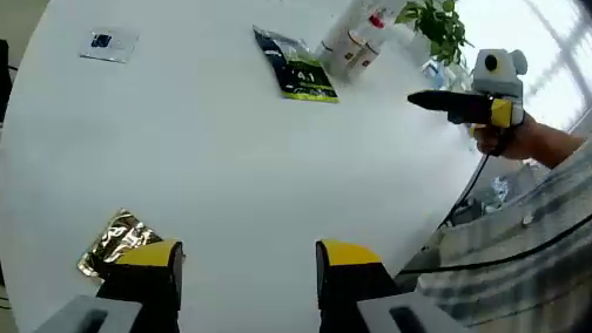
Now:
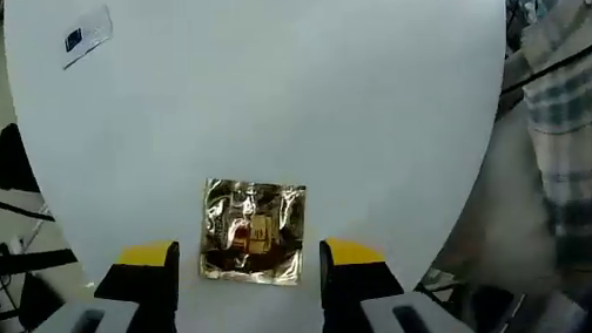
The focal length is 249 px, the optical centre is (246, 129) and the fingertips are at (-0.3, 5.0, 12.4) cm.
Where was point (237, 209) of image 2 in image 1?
[130, 240]
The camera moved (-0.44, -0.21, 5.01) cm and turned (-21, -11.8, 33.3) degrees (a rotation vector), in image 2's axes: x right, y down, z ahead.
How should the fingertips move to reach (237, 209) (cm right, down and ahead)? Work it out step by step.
In image 1: (130, 240)
Lens distortion: too large to triangulate
Depth by eye ≈ 14.5 cm
Right of the camera ≈ -0.5 cm
Down from the camera ≈ 4.9 cm
From the fingertips = (right, down, depth) - fingertips = (-0.5, 4.9, 14.5) - (-0.3, 5.0, 12.4) = (-0.2, -0.1, 2.1) cm
Is that point where the fingertips would close? no
